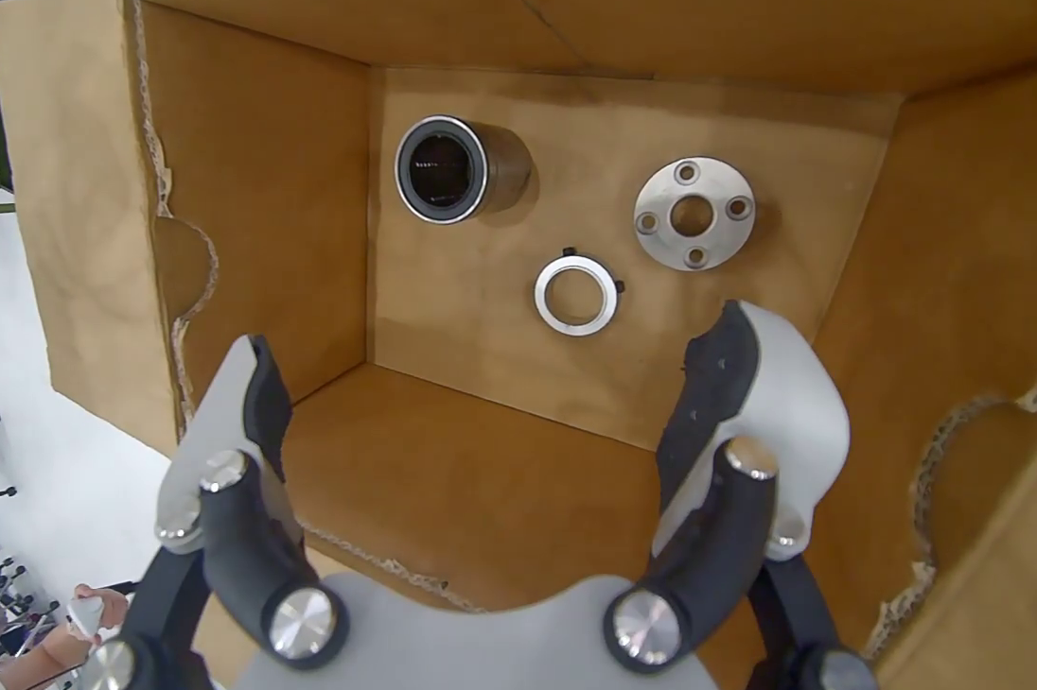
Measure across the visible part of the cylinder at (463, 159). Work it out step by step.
True size ≈ 4.8 cm
Edge pixels: (450, 223), (472, 122)
Size in the image = √((472 − 450)² + (223 − 122)²) = 103 px
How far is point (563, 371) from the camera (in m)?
0.300
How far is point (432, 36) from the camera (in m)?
0.195
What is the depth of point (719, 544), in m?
0.062
